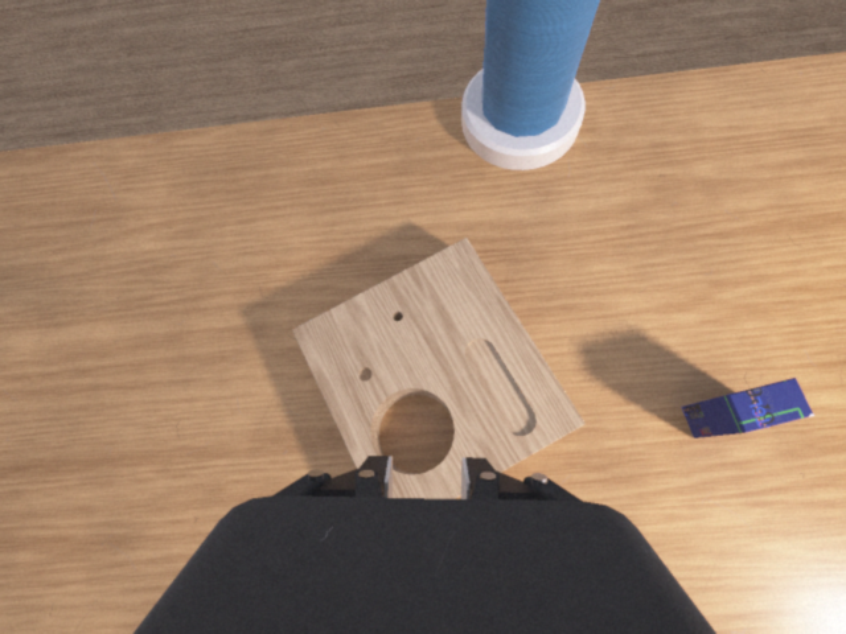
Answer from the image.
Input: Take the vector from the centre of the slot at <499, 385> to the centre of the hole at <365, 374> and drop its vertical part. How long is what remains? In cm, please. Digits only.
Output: 8.1
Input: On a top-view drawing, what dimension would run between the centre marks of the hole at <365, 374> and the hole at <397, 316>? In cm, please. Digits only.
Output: 4.1
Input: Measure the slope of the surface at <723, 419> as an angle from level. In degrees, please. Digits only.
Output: 90
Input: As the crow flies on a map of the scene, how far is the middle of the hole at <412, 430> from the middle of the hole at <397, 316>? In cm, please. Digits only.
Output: 7.0
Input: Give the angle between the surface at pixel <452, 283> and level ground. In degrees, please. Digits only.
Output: 0
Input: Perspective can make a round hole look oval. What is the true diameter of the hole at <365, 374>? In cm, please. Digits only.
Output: 0.9
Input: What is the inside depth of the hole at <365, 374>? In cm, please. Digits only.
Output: 0.4
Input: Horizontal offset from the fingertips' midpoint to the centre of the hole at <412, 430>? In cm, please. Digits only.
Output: 2.8
